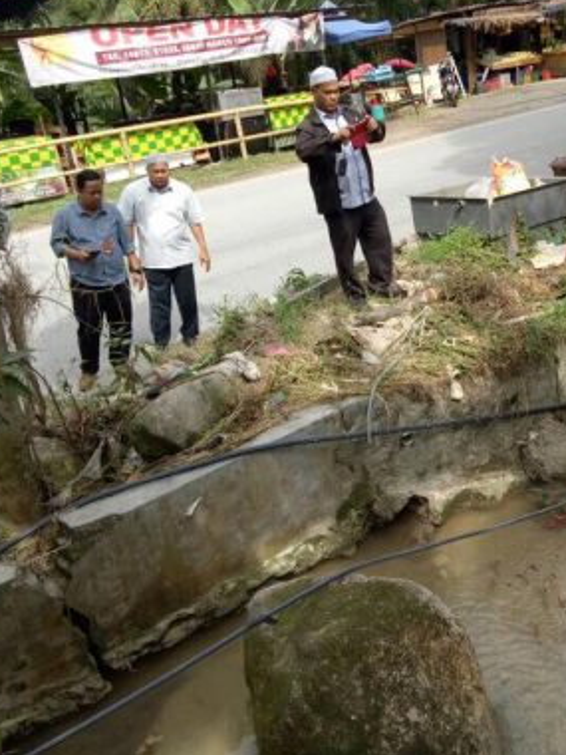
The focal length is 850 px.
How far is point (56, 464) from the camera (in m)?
4.857
